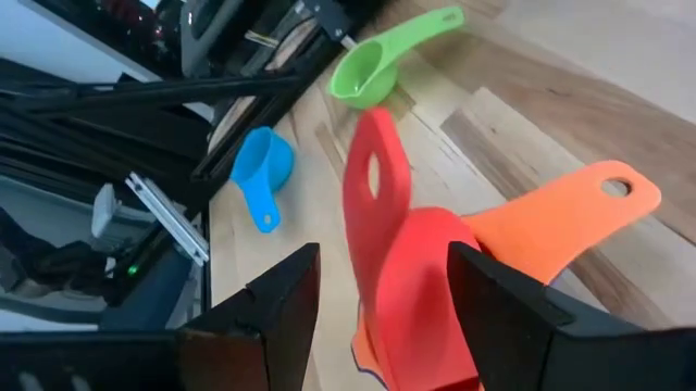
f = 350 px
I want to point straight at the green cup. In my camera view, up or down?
up

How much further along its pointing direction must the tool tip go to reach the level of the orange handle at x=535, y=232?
3.2 cm

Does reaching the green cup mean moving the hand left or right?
left

